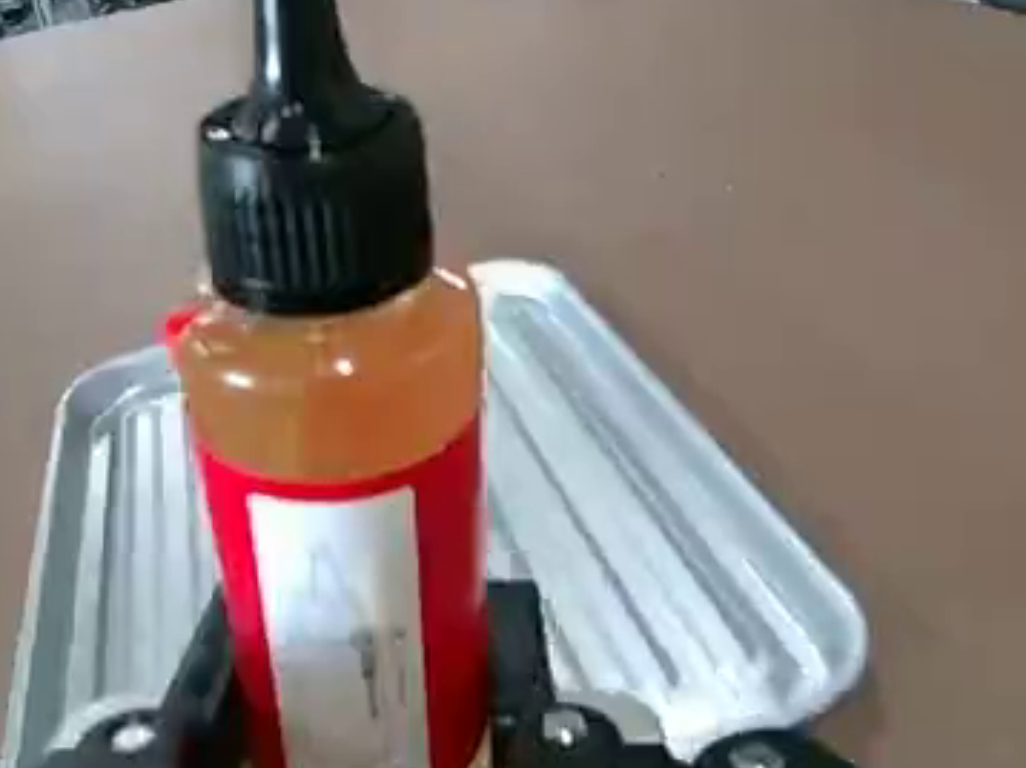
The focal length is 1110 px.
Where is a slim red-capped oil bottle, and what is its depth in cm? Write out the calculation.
Position in the image: (331, 353)
Edge pixels: (176, 359), (479, 353)
Size in pixels = sqrt((479 - 176)^2 + (359 - 353)^2) = 303 px
Actual size ≈ 3.0 cm
Depth = focal length * actual size / size in pixels = 1110 * 3.0 / 303 = 11.0 cm
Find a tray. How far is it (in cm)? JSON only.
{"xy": [686, 603], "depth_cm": 27.6}
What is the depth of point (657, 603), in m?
0.278
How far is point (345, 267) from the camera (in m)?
0.102
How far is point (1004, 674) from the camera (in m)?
0.246
